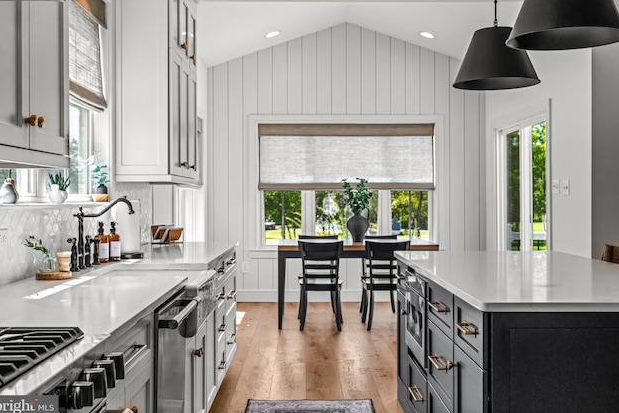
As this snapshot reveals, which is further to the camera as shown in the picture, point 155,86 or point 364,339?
point 364,339

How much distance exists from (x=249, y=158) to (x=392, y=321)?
2580 millimetres

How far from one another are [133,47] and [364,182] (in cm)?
355

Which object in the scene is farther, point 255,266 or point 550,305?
point 255,266

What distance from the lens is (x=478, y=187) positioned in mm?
7204

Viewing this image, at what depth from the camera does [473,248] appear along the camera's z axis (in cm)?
722

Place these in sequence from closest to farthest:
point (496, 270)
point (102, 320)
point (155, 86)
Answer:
point (102, 320) → point (496, 270) → point (155, 86)

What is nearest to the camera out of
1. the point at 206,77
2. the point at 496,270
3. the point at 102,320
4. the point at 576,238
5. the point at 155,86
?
the point at 102,320

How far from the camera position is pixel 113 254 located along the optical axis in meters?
3.29

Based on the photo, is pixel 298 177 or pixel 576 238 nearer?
pixel 576 238

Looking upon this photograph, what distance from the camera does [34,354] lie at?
1.27 m

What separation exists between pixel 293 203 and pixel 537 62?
325 centimetres

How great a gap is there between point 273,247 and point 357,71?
2.35 metres

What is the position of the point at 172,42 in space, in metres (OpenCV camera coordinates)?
(-0.88, -1.05, 3.85)

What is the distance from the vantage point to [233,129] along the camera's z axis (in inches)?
283

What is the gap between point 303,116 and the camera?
23.6 feet

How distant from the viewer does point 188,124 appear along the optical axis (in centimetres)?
437

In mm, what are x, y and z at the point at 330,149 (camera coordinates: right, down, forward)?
(254, -689, 7244)

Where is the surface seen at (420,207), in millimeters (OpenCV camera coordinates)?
(1364, 12, 7368)

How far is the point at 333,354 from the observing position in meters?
4.80

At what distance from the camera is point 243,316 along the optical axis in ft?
21.0

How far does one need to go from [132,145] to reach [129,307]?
2.06 metres

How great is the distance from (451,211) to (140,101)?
4500 millimetres
